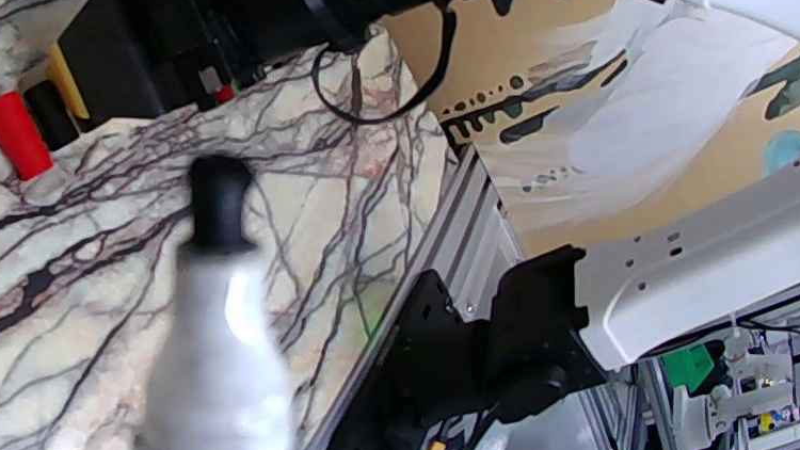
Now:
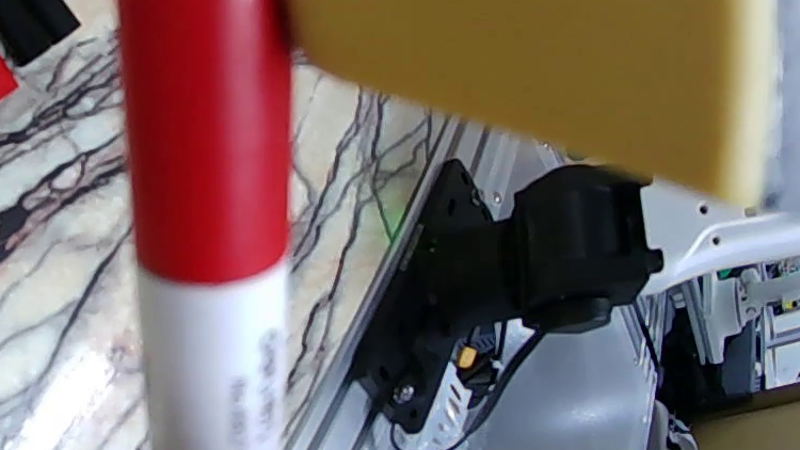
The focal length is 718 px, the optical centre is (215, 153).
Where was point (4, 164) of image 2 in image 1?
[35, 232]
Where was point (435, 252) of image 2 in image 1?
[410, 349]
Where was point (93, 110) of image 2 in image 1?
[113, 195]
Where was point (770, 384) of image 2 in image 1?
out of view
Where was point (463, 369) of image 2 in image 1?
out of view
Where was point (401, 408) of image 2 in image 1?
out of view
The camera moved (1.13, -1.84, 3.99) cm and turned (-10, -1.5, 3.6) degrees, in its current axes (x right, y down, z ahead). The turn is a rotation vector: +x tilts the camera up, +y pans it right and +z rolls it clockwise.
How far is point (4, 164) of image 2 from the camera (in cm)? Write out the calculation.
Match in image 1: (35, 232)
Lens distortion: small
Corrected for the turn = (35, 232) rotated by (10, 1.5, -3.6) degrees = (57, 117)
Shift in x = 57 - 4 = 53 px
Pixels from centre = 57 - 215 = -158 px
Depth = (focal length × move right - pixels from centre × move ahead) / shift = (718 × 1.13 - (-158) × 3.99) / 53 = (811.34 - (-630.42)) / 53 = 1441.76 / 53 = 27.2 cm
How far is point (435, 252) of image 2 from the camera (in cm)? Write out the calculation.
Match in image 1: (410, 349)
Lens distortion: too large to triangulate
Depth by eye ≈ 41.5 cm
